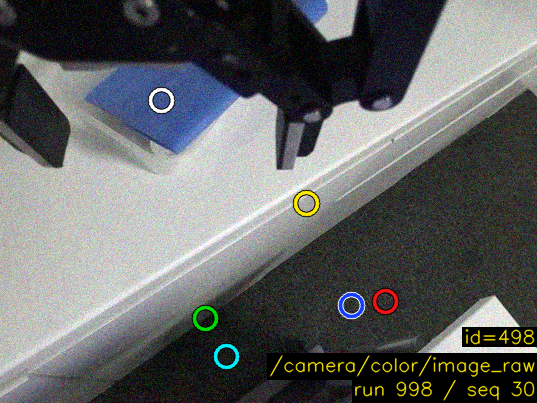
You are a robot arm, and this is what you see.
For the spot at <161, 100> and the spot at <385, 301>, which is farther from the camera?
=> The spot at <385, 301> lies farther out.
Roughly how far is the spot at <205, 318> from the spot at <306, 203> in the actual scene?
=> Roughly 0.80 m in a straight line.
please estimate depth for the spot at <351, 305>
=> The camera is 1.29 m from the spot at <351, 305>.
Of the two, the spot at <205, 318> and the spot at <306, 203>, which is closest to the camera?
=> The closer one is the spot at <306, 203>.
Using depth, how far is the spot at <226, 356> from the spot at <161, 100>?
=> Straight line: 0.96 m.
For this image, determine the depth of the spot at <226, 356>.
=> Somewhere near 1.13 m.
